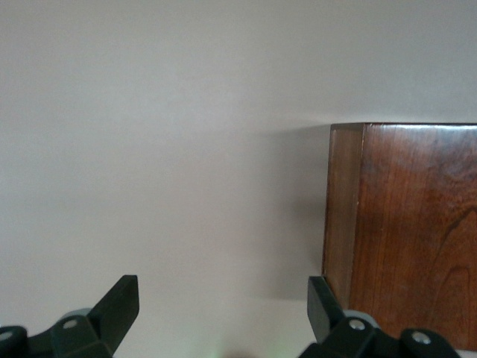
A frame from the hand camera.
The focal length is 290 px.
**lateral offset of the glossy reddish-brown wooden box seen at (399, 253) from the gripper fingers, in cm?**
Should be 24.3 centimetres right.

**gripper pushed 10 centimetres where it points... still short of the glossy reddish-brown wooden box? Answer yes or no.**
Yes

